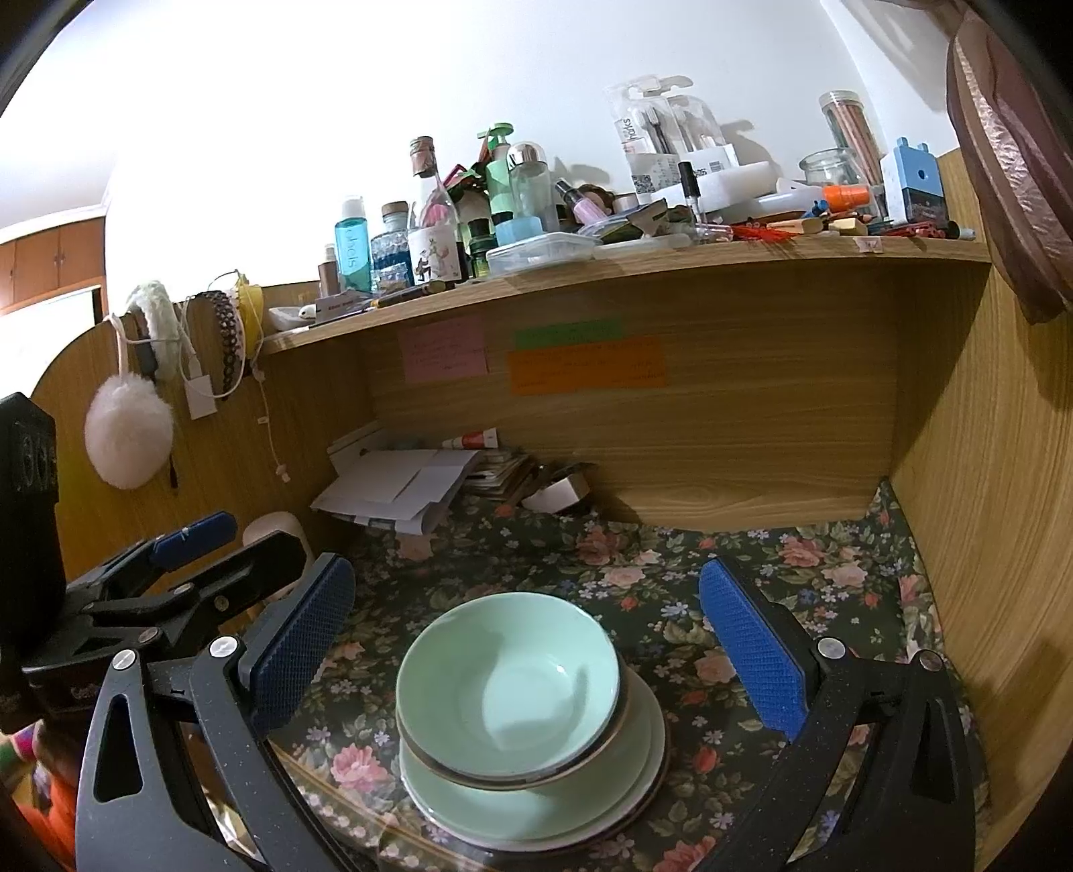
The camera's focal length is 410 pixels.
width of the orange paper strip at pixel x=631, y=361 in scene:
5.8 centimetres.
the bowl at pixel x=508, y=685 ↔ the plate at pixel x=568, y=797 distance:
10.1 centimetres.
